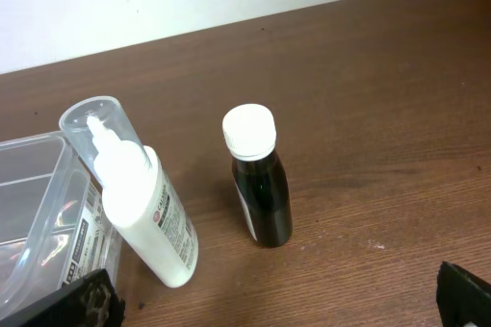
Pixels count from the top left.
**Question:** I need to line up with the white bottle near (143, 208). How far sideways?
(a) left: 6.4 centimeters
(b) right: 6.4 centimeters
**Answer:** a

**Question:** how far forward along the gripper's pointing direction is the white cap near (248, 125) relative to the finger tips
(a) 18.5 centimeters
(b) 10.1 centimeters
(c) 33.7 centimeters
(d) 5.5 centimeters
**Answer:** b

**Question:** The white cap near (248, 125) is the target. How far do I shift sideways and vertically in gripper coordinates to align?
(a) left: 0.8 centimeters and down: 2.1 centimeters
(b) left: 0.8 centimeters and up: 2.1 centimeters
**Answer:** b

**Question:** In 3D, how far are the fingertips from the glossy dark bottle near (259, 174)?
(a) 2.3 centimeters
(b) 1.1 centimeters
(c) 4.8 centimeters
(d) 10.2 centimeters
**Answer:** d

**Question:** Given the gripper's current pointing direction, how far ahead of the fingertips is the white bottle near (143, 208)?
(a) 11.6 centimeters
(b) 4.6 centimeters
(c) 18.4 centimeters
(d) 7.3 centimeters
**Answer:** d

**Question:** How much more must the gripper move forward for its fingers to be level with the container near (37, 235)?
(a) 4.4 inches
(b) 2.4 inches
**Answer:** b

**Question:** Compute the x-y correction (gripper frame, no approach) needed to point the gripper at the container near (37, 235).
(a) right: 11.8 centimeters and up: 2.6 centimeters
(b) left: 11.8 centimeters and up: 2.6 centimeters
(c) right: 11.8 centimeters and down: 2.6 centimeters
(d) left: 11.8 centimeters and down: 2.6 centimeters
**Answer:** d

